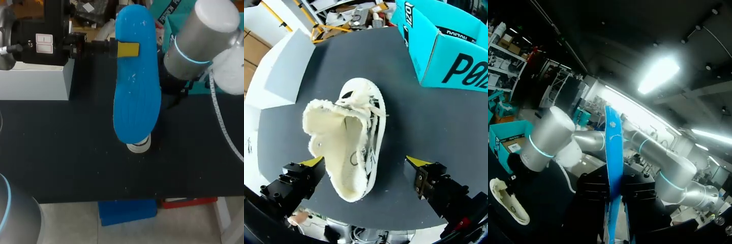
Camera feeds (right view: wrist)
Is the spot at (635, 113) farther from the camera than the spot at (588, 43)? Return a boolean.
Answer:
true
Is the spot at (594, 87) farther from the camera than the spot at (664, 94)? Return a boolean.
Answer:
true
Is the spot at (571, 94) farther from the camera than the spot at (612, 63)? Return a boolean.
Answer:
false
